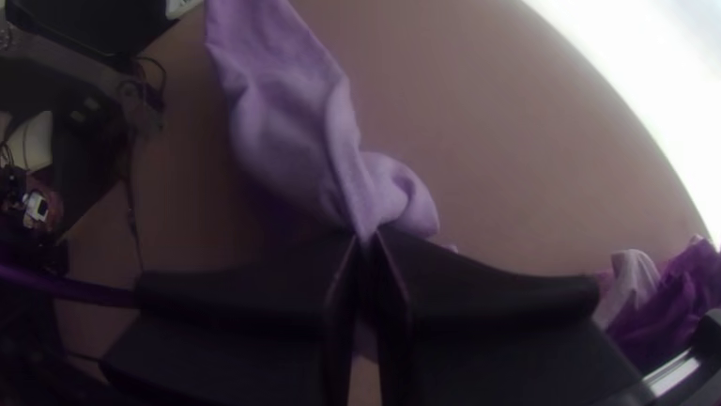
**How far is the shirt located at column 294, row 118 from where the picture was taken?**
Depth: 4in.

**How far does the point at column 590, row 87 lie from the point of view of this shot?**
The camera is 14in from the point at column 590, row 87.

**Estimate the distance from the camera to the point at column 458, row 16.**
Its depth is about 17in.

